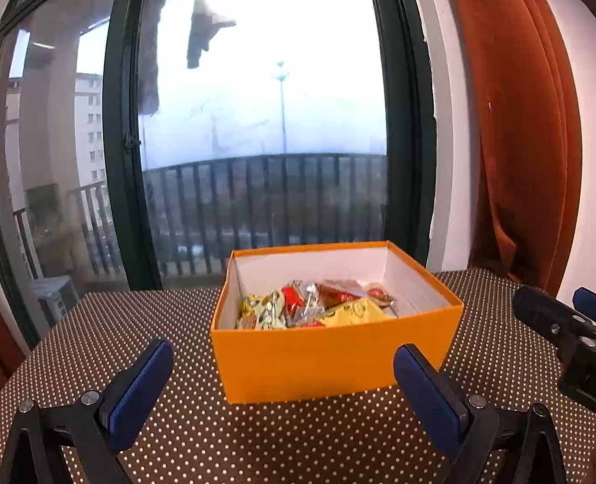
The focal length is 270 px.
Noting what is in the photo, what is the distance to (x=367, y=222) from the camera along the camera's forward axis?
0.777 metres

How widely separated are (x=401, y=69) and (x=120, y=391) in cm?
84.3

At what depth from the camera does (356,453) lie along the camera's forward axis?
0.710ft

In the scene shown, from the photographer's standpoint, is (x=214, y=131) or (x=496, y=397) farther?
(x=214, y=131)

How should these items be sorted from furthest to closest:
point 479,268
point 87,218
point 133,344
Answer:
1. point 87,218
2. point 479,268
3. point 133,344

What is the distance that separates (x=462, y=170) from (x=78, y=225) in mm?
1260

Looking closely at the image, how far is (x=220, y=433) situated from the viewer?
0.243 metres

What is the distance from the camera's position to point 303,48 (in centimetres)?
59.1

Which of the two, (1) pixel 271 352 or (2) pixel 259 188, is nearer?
(1) pixel 271 352

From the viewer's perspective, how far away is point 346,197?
2.453 ft

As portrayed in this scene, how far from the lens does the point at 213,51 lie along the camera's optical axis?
1.867 feet

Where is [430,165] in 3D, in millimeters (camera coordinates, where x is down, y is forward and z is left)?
(-215, 647, -364)

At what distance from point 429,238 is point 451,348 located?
16.39 inches

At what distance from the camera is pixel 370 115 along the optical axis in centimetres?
67.1

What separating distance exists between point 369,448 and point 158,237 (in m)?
0.758

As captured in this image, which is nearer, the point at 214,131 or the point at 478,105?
the point at 478,105

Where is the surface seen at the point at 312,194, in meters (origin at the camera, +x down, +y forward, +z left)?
(-0.133, 0.735, -0.042)

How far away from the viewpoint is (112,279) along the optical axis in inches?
32.60

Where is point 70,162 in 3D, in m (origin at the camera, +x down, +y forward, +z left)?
(-0.296, 0.627, 0.761)

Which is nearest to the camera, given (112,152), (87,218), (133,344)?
(133,344)

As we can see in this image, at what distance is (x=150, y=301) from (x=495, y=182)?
0.857 meters

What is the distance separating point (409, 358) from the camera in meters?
0.090

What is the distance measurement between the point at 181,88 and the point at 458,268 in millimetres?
931
